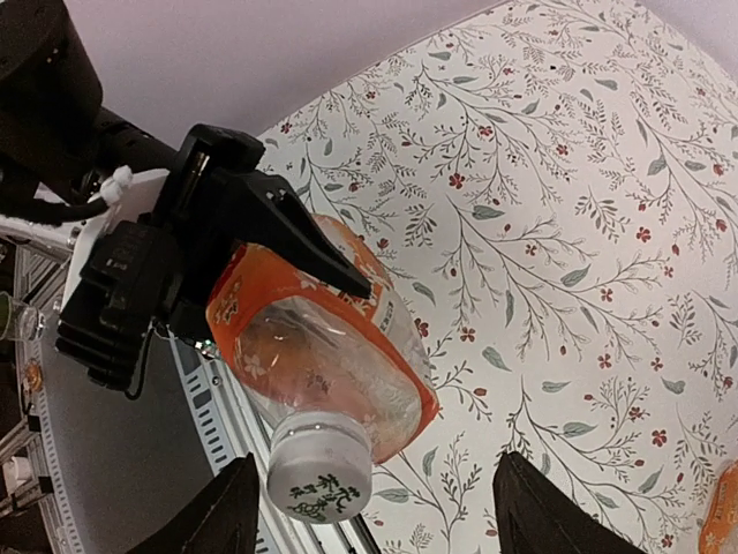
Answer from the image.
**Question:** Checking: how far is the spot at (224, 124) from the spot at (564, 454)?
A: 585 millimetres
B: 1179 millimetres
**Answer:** A: 585 millimetres

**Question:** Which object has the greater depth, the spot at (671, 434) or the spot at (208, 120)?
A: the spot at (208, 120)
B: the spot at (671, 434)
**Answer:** A: the spot at (208, 120)

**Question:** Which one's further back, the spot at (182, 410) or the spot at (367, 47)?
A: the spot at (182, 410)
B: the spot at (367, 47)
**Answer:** B: the spot at (367, 47)

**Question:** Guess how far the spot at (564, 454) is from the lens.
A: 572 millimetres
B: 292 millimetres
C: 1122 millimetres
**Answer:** B: 292 millimetres

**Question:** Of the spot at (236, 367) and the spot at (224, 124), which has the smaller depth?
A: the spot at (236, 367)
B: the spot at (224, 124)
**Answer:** A: the spot at (236, 367)

